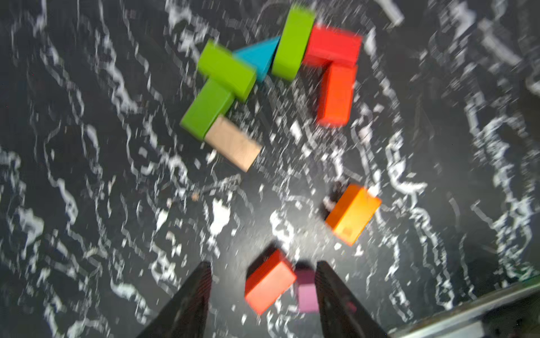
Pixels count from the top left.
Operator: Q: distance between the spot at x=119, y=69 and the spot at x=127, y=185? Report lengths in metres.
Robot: Around 0.133 m.
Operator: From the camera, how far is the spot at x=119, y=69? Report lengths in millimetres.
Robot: Around 231 mm.
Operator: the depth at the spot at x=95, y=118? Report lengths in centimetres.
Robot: Around 23.3 cm.
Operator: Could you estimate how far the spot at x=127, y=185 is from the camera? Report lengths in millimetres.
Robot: Around 237 mm.
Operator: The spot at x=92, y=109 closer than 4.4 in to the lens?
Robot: No.
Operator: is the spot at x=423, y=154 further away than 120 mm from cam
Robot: Yes.
